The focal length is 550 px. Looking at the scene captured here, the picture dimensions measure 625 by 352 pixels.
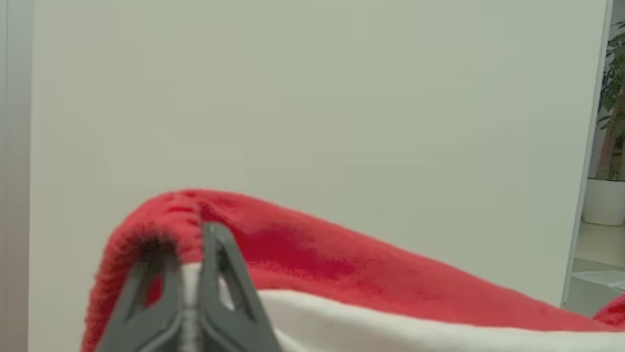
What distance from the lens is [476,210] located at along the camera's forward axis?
82.1 centimetres

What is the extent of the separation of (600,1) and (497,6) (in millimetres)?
293

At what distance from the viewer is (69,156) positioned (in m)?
0.402

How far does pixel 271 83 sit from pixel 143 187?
0.168 metres

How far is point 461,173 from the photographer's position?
784 millimetres

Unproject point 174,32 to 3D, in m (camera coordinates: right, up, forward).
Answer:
(-0.116, 0.124, 0.462)

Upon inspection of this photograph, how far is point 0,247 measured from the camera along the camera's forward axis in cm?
36.7

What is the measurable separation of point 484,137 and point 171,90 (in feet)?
1.611

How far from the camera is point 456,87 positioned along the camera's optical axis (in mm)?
753

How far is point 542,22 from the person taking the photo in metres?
0.878

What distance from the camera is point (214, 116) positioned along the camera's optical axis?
49.8 cm

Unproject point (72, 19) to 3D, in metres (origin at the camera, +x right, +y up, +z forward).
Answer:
(-0.182, 0.123, 0.398)

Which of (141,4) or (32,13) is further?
(141,4)

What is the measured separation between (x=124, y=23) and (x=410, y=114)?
0.377 metres

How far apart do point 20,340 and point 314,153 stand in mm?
345

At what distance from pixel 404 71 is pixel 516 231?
14.38 inches

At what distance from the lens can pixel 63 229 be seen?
0.402m

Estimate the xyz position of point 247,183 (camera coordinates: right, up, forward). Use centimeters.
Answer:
(-6.3, -0.7, 53.4)

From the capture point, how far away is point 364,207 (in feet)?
2.152

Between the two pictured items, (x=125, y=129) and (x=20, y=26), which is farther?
(x=125, y=129)
